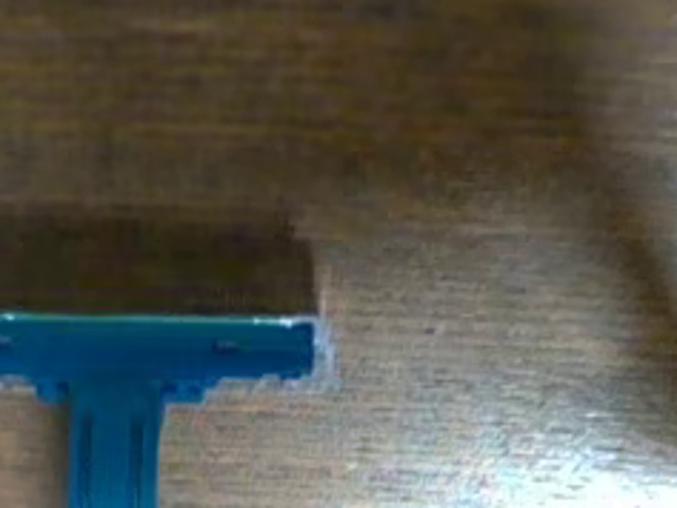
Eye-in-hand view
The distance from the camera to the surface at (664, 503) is 11.2 cm.
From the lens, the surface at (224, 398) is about 10.6 cm away.
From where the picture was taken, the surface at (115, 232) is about 10.0 cm away.
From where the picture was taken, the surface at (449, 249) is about 10.2 cm away.
